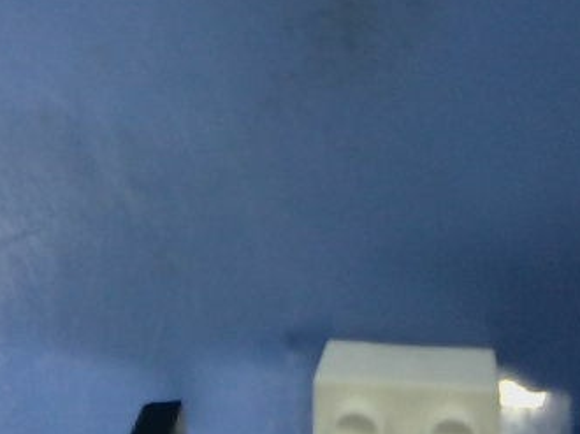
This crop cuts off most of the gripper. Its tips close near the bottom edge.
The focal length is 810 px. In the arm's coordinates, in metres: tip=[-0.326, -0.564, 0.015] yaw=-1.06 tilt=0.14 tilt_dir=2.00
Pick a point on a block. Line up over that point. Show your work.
Block: at (405, 415)
Spot straight below the gripper: (389, 424)
Offset right in the picture ≈ 0.003 m
Offset up in the picture ≈ 0.006 m
Picture right, in the arm's axes = (cos(yaw), sin(yaw)) = (cos(-1.06), sin(-1.06)) = (0.489, -0.872)
Picture up, in the arm's axes = (-sin(yaw), cos(yaw)) = (0.872, 0.489)
Move = offset right × picture right + offset up × picture up = 0.003 × (0.489, -0.872) + 0.006 × (0.872, 0.489) = (0.007, 0.000) m
New position = tip + move = (-0.326, -0.564) + (0.007, 0.000) = (-0.319, -0.564) m
Length of the move = √(0.007² + 0.000²) = 0.007 m
Lined up before the move (within 0.02 m)? 0.007 < 0.02, so yes
